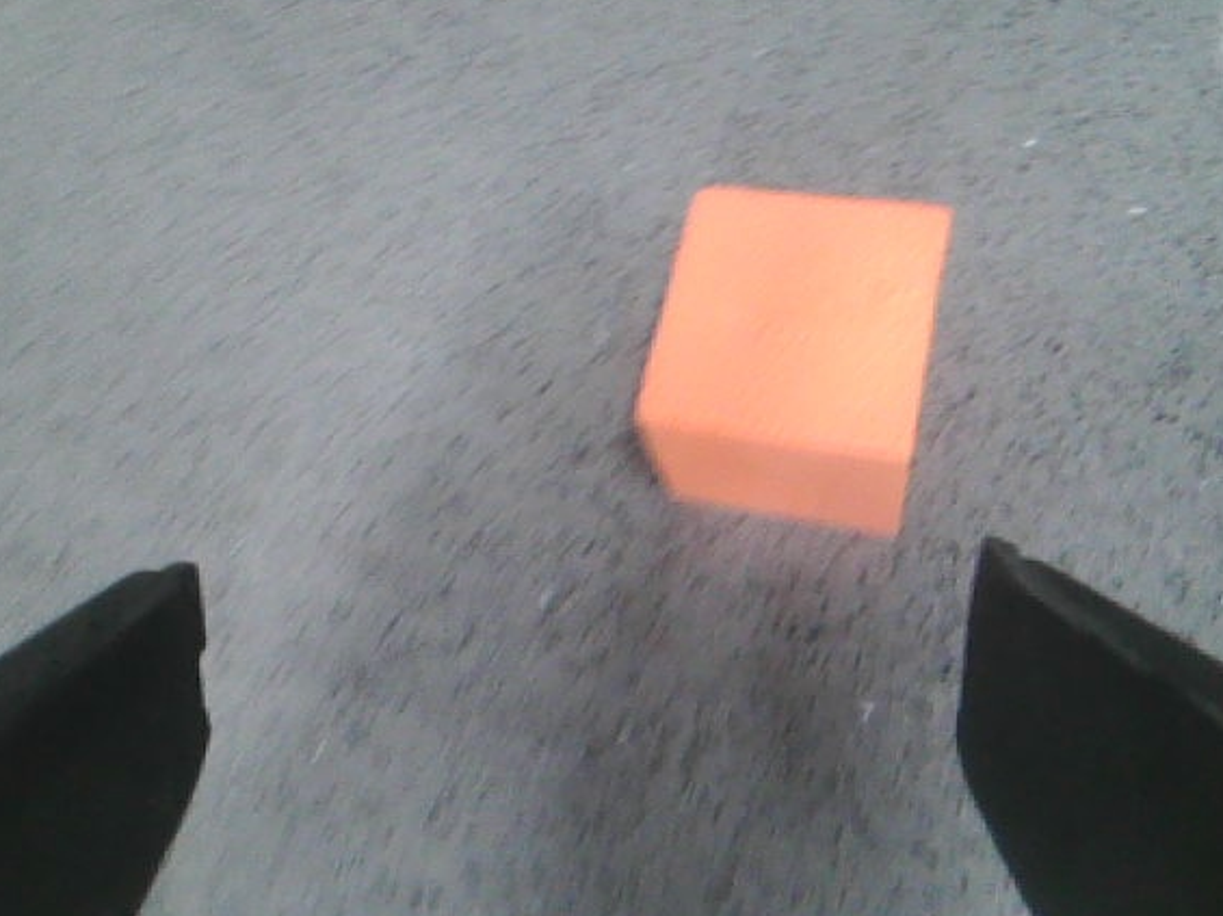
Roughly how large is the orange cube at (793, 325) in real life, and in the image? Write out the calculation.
True size: about 8.1 cm
Edge pixels: (761, 509), (816, 195)
Apparent size = sqrt((816 - 761)^2 + (509 - 195)^2) = 319 px
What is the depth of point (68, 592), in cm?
32.5
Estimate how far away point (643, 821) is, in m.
0.262
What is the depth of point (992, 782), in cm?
9.5
